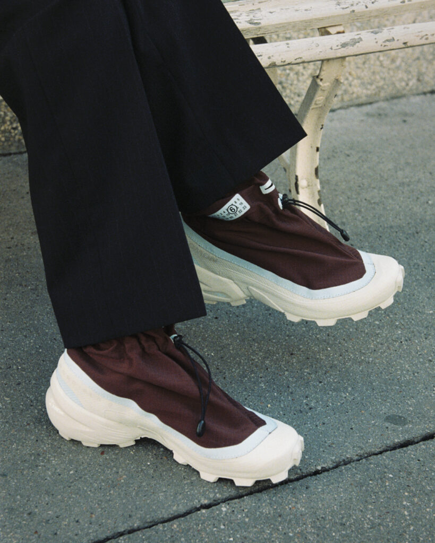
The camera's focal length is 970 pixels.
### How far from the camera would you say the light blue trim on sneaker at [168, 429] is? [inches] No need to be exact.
43in.

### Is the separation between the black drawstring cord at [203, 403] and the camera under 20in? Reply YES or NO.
NO.

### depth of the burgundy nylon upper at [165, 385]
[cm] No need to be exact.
105cm.

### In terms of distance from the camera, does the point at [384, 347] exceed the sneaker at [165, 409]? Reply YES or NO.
YES.

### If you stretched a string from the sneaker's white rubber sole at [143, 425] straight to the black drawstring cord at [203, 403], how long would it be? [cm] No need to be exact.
8cm.

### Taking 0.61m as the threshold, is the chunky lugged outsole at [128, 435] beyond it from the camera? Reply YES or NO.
YES.

